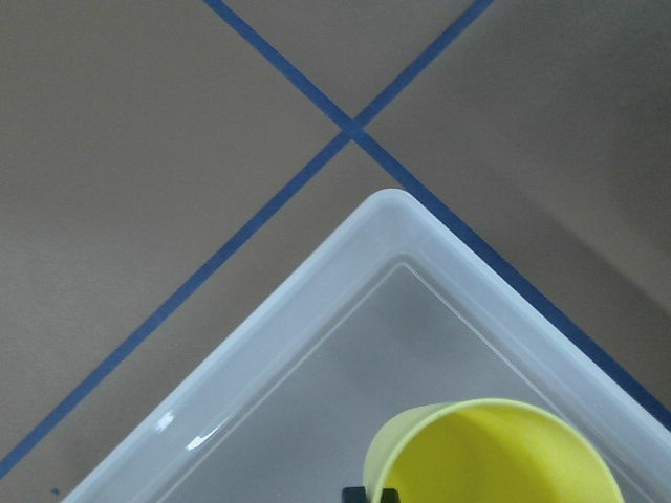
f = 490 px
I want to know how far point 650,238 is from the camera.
Approx. 294 mm.
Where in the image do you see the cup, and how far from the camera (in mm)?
493,461, 224 mm
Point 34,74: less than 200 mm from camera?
Nope.
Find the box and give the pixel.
316,284
